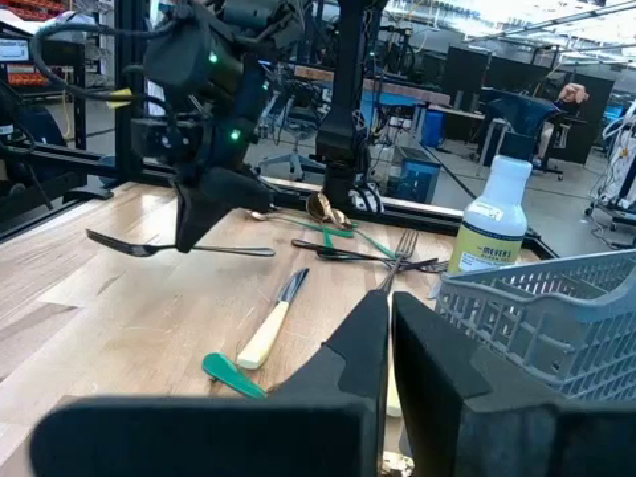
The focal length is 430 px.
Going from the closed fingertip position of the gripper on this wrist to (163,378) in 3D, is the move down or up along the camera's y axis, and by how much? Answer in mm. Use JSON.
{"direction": "down", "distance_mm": 88}

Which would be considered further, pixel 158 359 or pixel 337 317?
pixel 337 317

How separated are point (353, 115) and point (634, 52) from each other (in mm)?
4727

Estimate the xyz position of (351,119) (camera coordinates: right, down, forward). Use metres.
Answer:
(0.055, -0.189, 0.682)

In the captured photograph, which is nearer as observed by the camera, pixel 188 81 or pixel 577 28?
pixel 188 81

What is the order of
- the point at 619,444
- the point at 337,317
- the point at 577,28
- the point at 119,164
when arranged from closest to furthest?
1. the point at 619,444
2. the point at 337,317
3. the point at 119,164
4. the point at 577,28

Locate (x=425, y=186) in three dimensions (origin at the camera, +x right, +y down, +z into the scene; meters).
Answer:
(0.691, -0.334, 2.699)

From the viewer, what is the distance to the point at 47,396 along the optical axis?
0.31m

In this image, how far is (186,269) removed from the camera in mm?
502

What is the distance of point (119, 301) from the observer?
1.394 feet

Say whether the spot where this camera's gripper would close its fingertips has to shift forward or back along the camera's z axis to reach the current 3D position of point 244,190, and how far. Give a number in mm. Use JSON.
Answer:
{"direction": "forward", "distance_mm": 323}

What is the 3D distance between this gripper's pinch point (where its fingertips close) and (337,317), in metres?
0.35

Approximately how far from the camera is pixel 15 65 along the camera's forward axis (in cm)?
182.7

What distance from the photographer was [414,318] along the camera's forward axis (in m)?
0.09

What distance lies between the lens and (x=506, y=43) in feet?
13.65

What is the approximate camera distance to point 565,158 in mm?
4569

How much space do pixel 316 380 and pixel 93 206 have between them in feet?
2.15

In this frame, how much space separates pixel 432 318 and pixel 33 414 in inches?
12.09

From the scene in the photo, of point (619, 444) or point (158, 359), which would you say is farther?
point (158, 359)

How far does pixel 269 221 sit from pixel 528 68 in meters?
4.50

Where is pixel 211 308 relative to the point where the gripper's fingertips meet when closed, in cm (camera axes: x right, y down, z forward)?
(-12.4, 5.1, 32.9)

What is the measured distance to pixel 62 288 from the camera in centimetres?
43.0

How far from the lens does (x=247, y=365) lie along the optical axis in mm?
351

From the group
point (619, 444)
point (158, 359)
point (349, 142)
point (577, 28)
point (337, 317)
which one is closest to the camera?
point (619, 444)

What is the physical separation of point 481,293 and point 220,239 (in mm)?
437

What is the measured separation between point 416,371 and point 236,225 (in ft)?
1.91

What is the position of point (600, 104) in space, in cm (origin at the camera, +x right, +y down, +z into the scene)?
(296.2, -140.9, 425.4)
